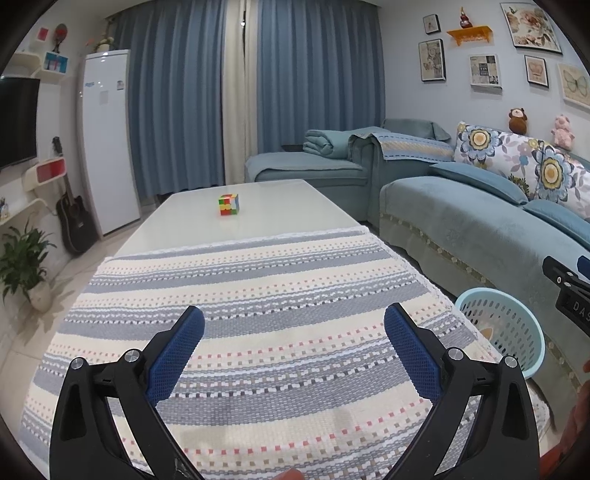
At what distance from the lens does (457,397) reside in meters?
0.042

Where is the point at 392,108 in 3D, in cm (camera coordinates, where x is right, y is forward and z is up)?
(110.3, 209.0, 154.0)

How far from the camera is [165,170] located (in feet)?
6.331

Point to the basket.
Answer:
(505, 325)

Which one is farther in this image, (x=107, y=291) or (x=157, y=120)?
(x=157, y=120)

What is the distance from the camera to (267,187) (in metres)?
1.030

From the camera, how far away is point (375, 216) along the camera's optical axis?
1404 millimetres

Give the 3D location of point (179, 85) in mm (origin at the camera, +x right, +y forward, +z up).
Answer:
(-1118, 1596, 1531)

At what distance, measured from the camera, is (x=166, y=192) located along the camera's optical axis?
2.033 metres

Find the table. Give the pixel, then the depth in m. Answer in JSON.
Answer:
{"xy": [258, 218], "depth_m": 0.663}

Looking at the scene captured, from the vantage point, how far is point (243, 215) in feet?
2.280

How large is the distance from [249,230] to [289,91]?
6.556 feet

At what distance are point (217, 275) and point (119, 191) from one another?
6.129 ft

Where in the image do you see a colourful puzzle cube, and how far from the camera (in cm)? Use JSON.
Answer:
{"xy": [229, 205], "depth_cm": 69.1}

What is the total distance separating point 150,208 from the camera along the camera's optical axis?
80.60 inches

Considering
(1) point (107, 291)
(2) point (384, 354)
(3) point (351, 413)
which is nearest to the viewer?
(3) point (351, 413)

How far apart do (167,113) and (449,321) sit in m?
2.455

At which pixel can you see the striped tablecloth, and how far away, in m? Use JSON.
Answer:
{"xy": [258, 295], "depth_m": 0.348}

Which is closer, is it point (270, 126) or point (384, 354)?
point (384, 354)

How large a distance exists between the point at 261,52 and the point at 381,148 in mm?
1719

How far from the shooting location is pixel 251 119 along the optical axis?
78.04 inches
